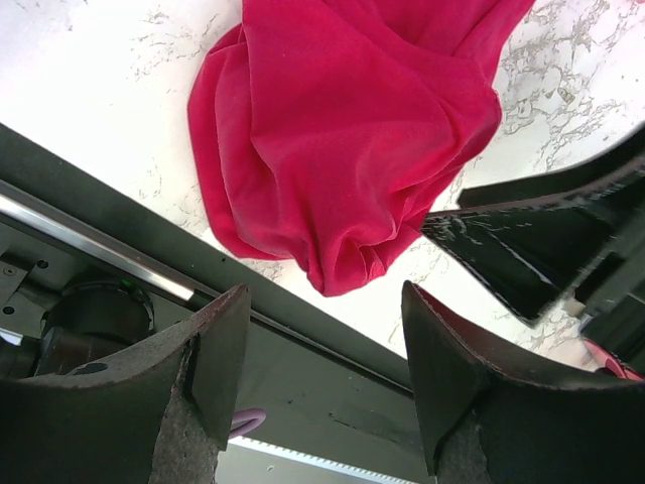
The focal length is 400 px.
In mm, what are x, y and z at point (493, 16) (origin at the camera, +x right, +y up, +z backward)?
(116, 159, -274)

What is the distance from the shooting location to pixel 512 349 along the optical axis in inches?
3.45

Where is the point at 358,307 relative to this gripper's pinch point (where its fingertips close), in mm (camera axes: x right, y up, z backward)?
(31, -43, -235)

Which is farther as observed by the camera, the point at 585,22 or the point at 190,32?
the point at 585,22

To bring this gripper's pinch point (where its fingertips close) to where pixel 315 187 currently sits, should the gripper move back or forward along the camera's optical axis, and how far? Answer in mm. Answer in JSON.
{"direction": "forward", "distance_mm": 46}

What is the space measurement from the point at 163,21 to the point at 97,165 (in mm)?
98

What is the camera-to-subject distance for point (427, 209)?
1.057 feet

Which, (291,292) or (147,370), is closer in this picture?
(147,370)

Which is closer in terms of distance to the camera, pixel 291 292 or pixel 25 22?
pixel 25 22

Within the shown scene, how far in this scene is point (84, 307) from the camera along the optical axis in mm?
243

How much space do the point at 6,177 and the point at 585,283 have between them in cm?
33.7

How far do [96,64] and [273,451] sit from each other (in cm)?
38.9

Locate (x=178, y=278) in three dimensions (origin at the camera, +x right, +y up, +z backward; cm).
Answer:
(-11.6, -2.8, -30.6)

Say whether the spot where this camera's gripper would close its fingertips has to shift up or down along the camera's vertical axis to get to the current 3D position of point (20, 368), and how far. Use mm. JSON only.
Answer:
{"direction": "down", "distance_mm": 35}

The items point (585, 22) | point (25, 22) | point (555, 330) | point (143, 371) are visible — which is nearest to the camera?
point (143, 371)

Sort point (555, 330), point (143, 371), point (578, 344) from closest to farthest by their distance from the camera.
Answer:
point (143, 371)
point (555, 330)
point (578, 344)

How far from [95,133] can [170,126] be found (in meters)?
0.045

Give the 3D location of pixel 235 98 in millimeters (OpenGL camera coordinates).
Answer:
(-54, 84, -227)

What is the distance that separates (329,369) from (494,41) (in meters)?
0.324

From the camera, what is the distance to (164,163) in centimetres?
26.5

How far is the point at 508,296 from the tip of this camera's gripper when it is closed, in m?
0.110

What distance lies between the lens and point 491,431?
0.225 ft

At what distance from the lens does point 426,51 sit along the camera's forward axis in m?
0.262

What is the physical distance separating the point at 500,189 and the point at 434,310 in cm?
19.3

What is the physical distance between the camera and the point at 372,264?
0.753 ft

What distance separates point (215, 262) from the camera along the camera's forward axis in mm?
312

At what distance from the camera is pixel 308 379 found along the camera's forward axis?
398mm
